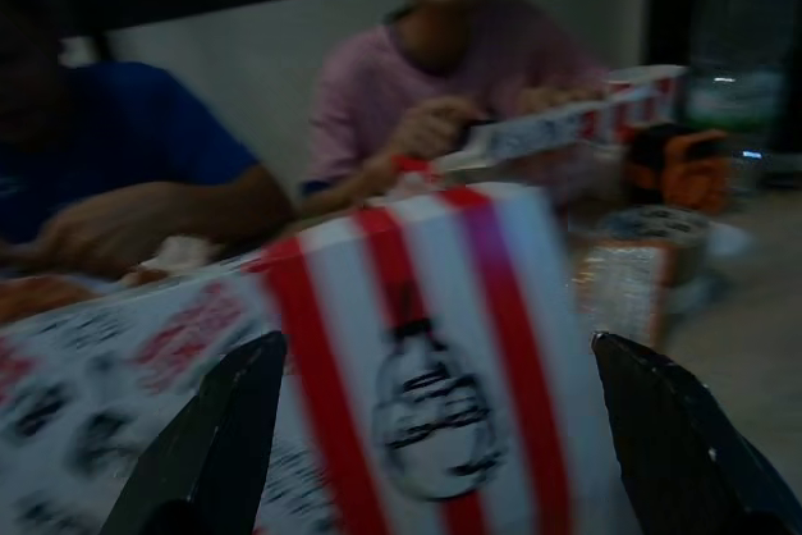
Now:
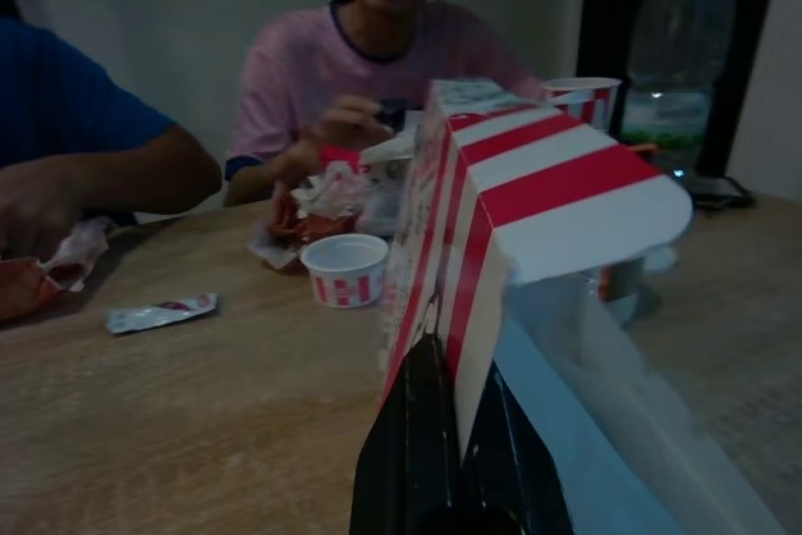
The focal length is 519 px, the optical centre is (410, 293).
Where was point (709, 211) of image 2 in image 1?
[784, 190]
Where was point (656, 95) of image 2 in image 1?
[721, 79]
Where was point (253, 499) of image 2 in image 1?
hidden
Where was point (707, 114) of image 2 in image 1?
[778, 92]
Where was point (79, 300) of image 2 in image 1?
hidden
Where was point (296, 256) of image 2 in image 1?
hidden
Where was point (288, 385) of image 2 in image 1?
hidden
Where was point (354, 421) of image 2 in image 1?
hidden
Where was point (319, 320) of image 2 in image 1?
hidden
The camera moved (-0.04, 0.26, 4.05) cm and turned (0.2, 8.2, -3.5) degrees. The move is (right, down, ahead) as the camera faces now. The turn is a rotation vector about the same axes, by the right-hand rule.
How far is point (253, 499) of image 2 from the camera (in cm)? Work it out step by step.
Match in image 1: hidden, so can't triangulate
Estimated depth ≈ 25.2 cm
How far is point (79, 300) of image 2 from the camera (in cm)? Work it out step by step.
Match in image 1: hidden, so can't triangulate
Estimated depth ≈ 44.5 cm
